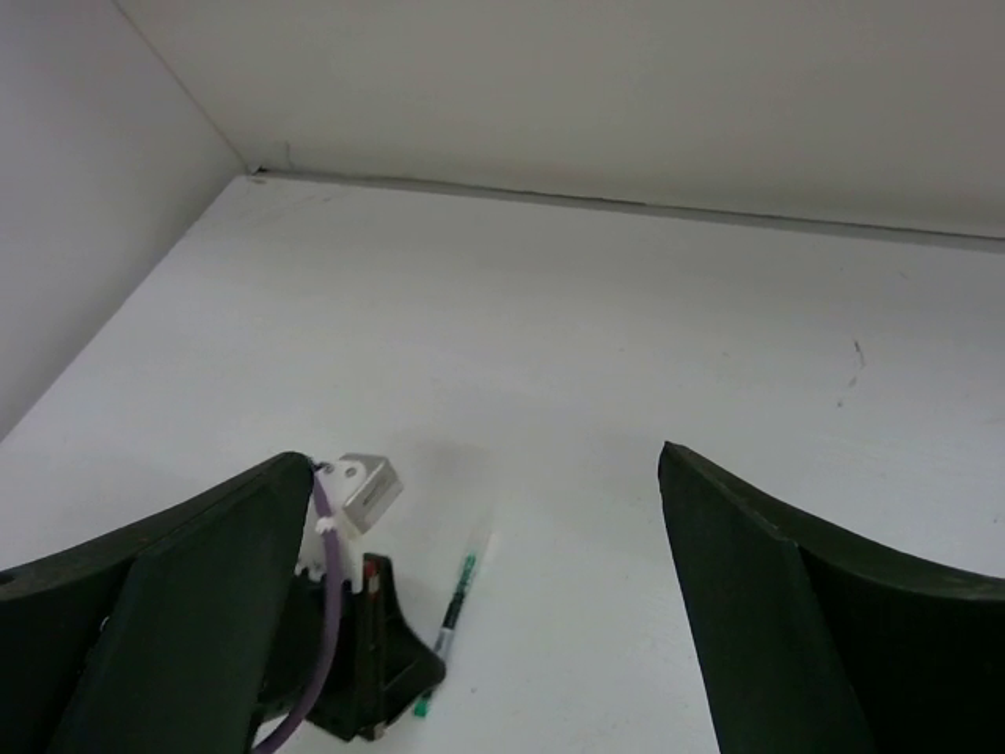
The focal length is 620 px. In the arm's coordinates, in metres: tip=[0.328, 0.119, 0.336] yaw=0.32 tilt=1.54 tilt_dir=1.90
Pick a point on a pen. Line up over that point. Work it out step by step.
Pen: pixel (457, 592)
Spot straight below the gripper: (634, 709)
Gap right in the picture ~ -0.118 m
Gap up in the picture ~ 0.085 m
Picture right, in the arm's axes = (cos(yaw), sin(yaw)) = (cos(0.32), sin(0.32)) = (0.949, 0.315)
Picture up, in the arm's axes = (-sin(yaw), cos(yaw)) = (-0.315, 0.949)
Move = gap right * picture right + gap up * picture up = -0.118 * (0.949, 0.315) + 0.085 * (-0.315, 0.949) = (-0.139, 0.043) m
Goal = tip + move = (0.328, 0.119) + (-0.139, 0.043) = (0.189, 0.162) m
Length of the move = sqrt((-0.139)**2 + 0.043**2) = 0.145 m
Already lined up (within 0.02 m)? 0.145 >= 0.02, so no
